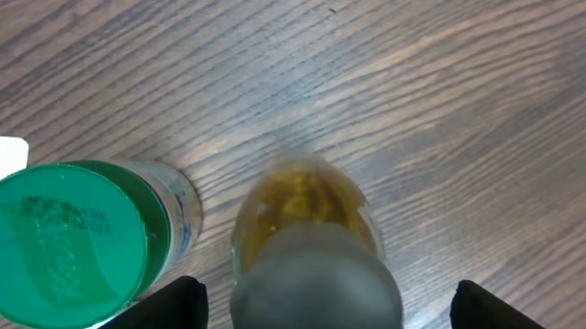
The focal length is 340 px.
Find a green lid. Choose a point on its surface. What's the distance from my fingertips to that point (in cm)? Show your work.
Where the fingertips would meet: pixel (321, 296), depth: about 9.5 cm
Green lid: pixel (70, 229), depth: about 12.8 cm
Forward = object depth - fingertip depth = 12.8 - 9.5 = 3.3 cm
Right of the fingertips: about -9.6 cm
Down from the fingertips: about -1.4 cm
Total distance = sqrt(forward^2 + right^2 + down^2) = sqrt(3.3^2 + (-9.6)^2 + (-1.4)^2) = 10.2 cm
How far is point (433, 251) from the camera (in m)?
0.231
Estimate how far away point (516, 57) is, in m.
0.229
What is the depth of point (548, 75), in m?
0.232
